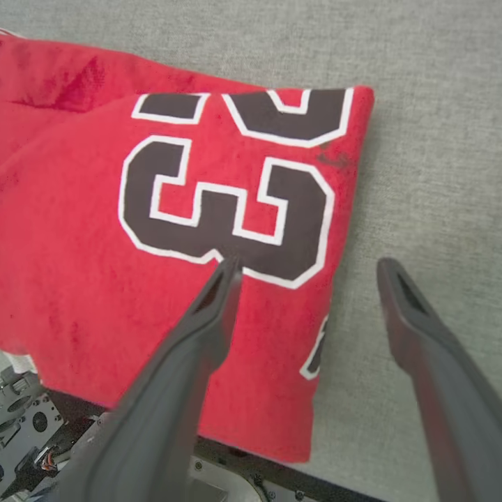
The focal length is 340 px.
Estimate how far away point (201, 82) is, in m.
0.155
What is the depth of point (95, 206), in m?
0.138
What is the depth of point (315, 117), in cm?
12.1
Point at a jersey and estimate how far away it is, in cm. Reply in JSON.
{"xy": [33, 210], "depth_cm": 14.6}
